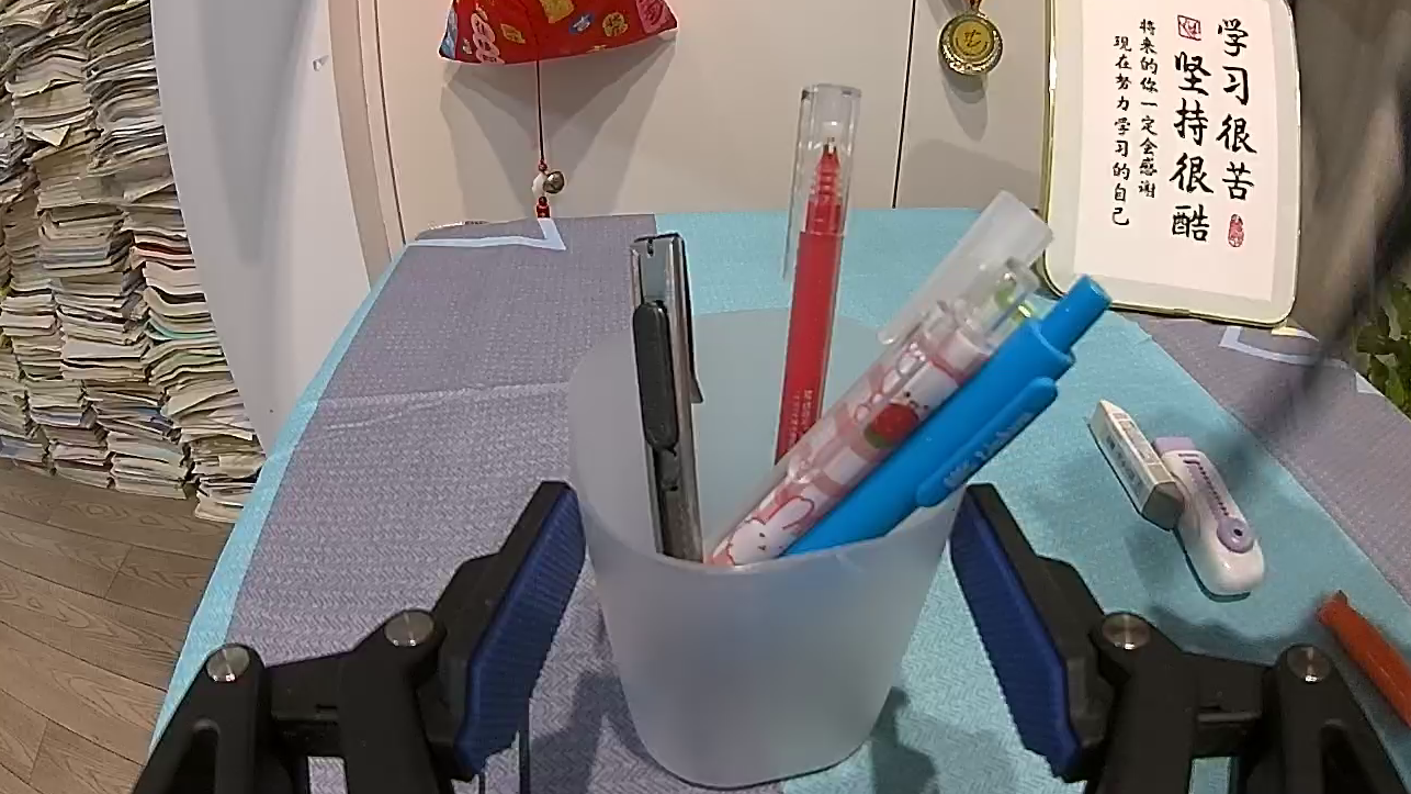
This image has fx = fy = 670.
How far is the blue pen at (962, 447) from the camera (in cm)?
10.1
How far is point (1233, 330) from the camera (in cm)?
34.3
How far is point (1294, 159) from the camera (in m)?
0.34
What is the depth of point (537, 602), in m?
0.09
